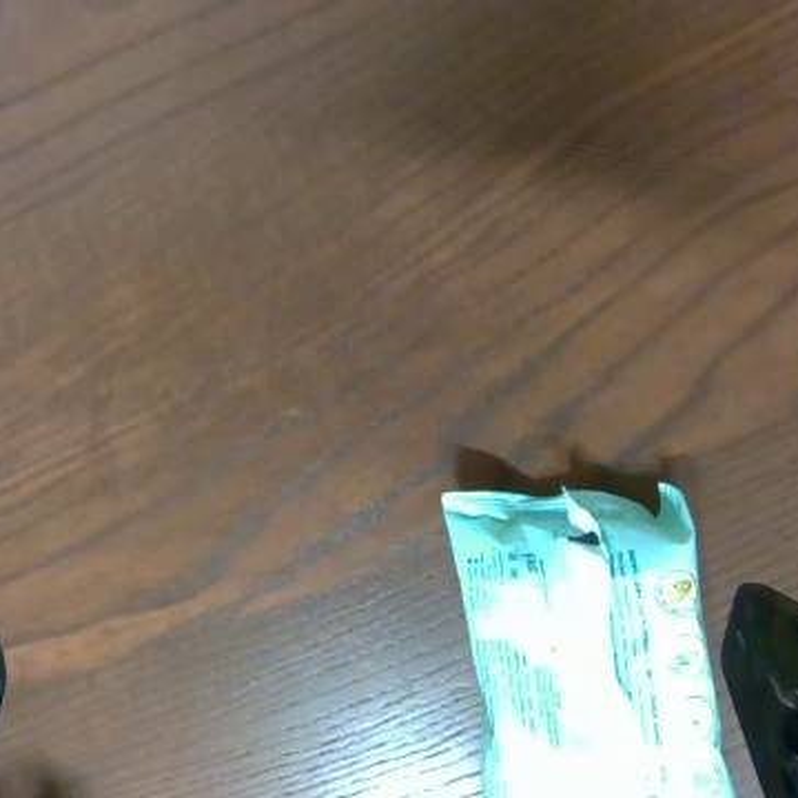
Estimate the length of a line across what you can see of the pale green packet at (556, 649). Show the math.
Actual span: about 6.9 cm
Edge pixels: (476, 660), (704, 629)
Span in pixels = sqrt((704 - 476)^2 + (660 - 629)^2) = 230 px
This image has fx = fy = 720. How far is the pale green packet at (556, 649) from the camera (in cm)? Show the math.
Depth = focal length * actual span / span in pixels = 720 * 6.9 / 230 = 21.6 cm
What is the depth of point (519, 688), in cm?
22.5
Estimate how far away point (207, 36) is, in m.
0.287
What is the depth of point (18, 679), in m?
0.301
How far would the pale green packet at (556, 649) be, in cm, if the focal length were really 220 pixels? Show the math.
Depth = focal length * actual span / span in pixels = 220 * 6.9 / 230 = 6.6 cm
